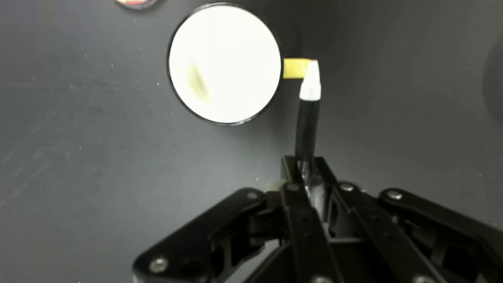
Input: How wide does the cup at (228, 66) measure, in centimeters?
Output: roughly 9.4 cm
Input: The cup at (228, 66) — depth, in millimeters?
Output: Estimated at 233 mm.
